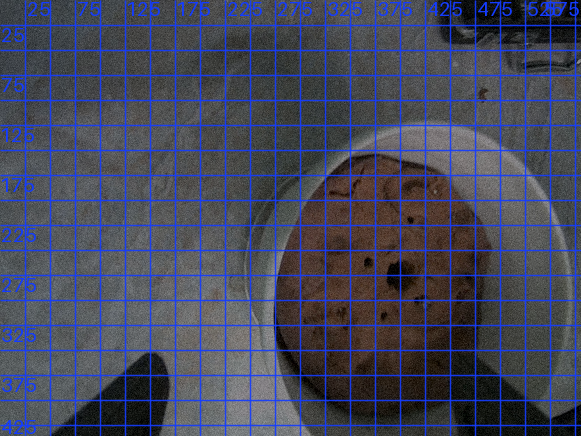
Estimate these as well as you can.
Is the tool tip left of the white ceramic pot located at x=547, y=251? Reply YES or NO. YES
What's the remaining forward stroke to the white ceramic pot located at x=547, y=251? 99 mm
